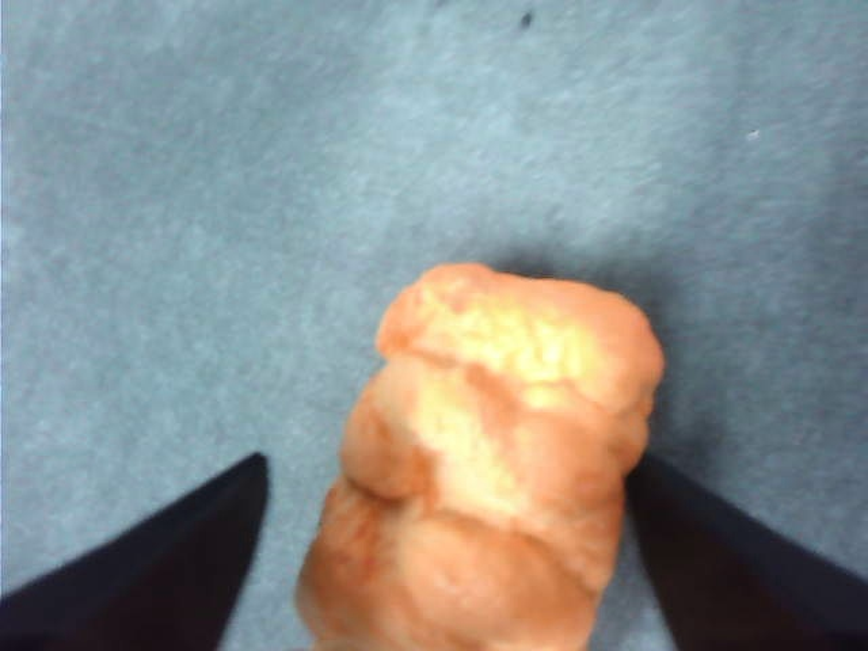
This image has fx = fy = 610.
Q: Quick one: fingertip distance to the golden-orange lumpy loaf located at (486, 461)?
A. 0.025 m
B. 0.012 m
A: A
